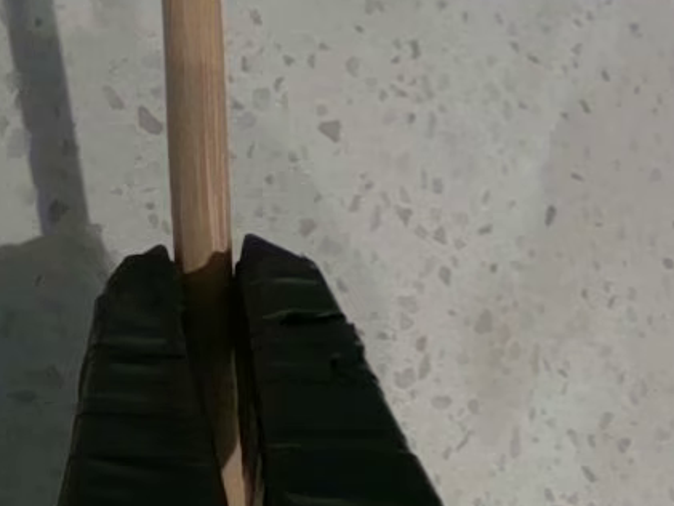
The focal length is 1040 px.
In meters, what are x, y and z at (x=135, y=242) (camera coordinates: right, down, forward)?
(-0.028, -0.001, 0.140)

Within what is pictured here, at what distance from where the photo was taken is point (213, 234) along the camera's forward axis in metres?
0.136

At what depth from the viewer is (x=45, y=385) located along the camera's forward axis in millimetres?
128

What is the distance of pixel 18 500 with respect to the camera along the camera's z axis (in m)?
0.124

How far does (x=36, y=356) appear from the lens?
12.8 centimetres

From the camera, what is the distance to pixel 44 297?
130 mm

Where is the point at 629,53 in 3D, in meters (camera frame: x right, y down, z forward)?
(0.052, -0.037, 0.214)

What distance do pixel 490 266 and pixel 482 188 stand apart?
13 mm

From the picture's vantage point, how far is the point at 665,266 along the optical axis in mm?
215

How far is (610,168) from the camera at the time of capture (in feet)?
0.678

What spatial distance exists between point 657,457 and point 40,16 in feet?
0.456

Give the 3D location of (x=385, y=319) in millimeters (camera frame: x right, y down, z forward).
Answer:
(6, 10, 166)

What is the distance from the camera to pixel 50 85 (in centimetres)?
13.3

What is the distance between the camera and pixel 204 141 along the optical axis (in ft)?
0.440
